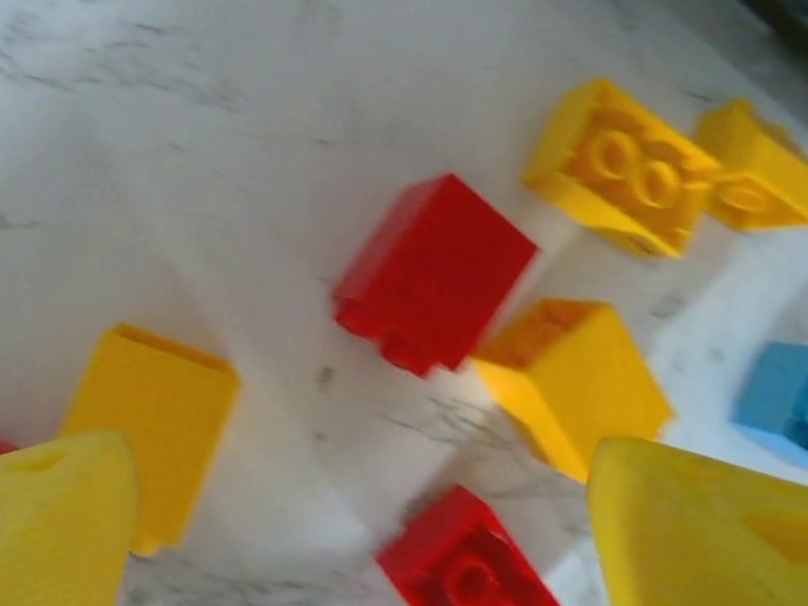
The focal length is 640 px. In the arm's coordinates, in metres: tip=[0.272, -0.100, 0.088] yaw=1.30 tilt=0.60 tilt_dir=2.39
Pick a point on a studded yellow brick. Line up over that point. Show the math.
Studded yellow brick: pixel (626, 176)
Spot straight below the gripper: (274, 382)
Error right in the picture ~ 0.096 m
Error up in the picture ~ 0.058 m
Picture right, in the arm's axes = (cos(yaw), sin(yaw)) = (cos(1.30), sin(1.30)) = (0.267, 0.964)
Picture up, in the arm's axes = (-sin(yaw), cos(yaw)) = (-0.964, 0.267)
Move = error right * picture right + error up * picture up = 0.096 * (0.267, 0.964) + 0.058 * (-0.964, 0.267) = (-0.030, 0.108) m
Goal = tip + move = (0.272, -0.100) + (-0.030, 0.108) = (0.242, 0.008) m
Distance to move = sqrt((-0.030)**2 + 0.108**2) = 0.112 m
Lined up to begin with (within 0.02 m)? 0.112 >= 0.02, so no
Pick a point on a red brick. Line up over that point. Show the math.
Red brick: pixel (432, 273)
Spot straight below the gripper: (274, 382)
Error right in the picture ~ 0.032 m
Error up in the picture ~ 0.030 m
Picture right, in the arm's axes = (cos(yaw), sin(yaw)) = (cos(1.30), sin(1.30)) = (0.267, 0.964)
Picture up, in the arm's axes = (-sin(yaw), cos(yaw)) = (-0.964, 0.267)
Move = error right * picture right + error up * picture up = 0.032 * (0.267, 0.964) + 0.030 * (-0.964, 0.267) = (-0.020, 0.039) m
Goal = tip + move = (0.272, -0.100) + (-0.020, 0.039) = (0.252, -0.061) m
Distance to move = sqrt((-0.020)**2 + 0.039**2) = 0.044 m
Lined up to begin with (within 0.02 m)? 0.044 >= 0.02, so no
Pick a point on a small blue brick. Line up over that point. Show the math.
Small blue brick: pixel (807, 404)
Spot straight below the gripper: (274, 382)
Error right in the picture ~ 0.164 m
Error up in the picture ~ -0.009 m
Picture right, in the arm's axes = (cos(yaw), sin(yaw)) = (cos(1.30), sin(1.30)) = (0.267, 0.964)
Picture up, in the arm's axes = (-sin(yaw), cos(yaw)) = (-0.964, 0.267)
Move = error right * picture right + error up * picture up = 0.164 * (0.267, 0.964) + (-0.009) * (-0.964, 0.267) = (0.052, 0.156) m
Goal = tip + move = (0.272, -0.100) + (0.052, 0.156) = (0.324, 0.056) m
Distance to move = sqrt(0.052**2 + 0.156**2) = 0.164 m
Lined up to begin with (within 0.02 m)? 0.164 >= 0.02, so no
